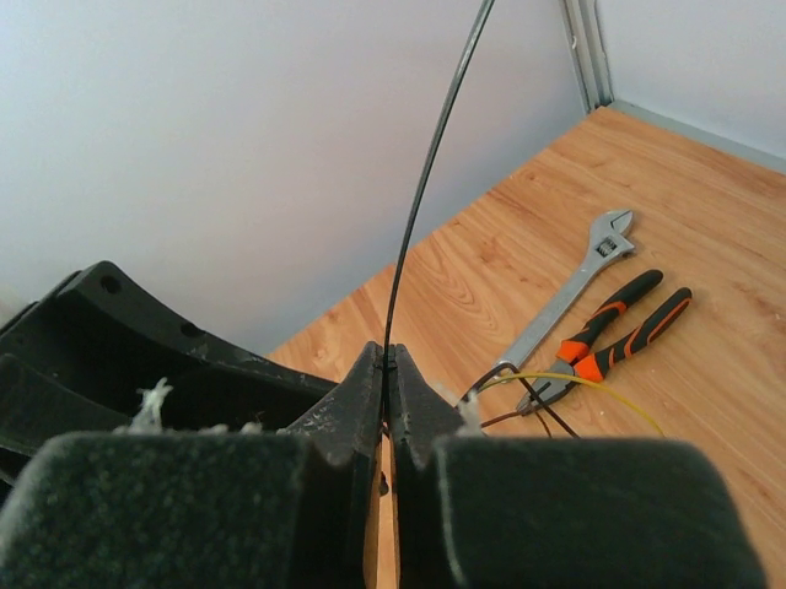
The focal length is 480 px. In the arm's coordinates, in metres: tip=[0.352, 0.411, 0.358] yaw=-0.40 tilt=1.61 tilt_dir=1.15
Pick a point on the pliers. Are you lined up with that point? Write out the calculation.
Pliers: pixel (574, 358)
Going straight down, the gripper lands at: (581, 581)
Offset right in the image ≈ 0.045 m
Offset up in the image ≈ 0.183 m
Image right, in the arm's axes = (cos(yaw), sin(yaw)) = (cos(-0.40), sin(-0.40)) = (0.921, -0.389)
Image up, in the arm's axes = (-sin(yaw), cos(yaw)) = (0.389, 0.921)
Move = offset right * image right + offset up * image up = 0.045 * (0.921, -0.389) + 0.183 * (0.389, 0.921) = (0.113, 0.151) m
Target = tip + move = (0.352, 0.411) + (0.113, 0.151) = (0.465, 0.562) m
Distance to move = sqrt(0.113^2 + 0.151^2) = 0.189 m
Lined up (within 0.02 m)? 0.189 >= 0.02, so no
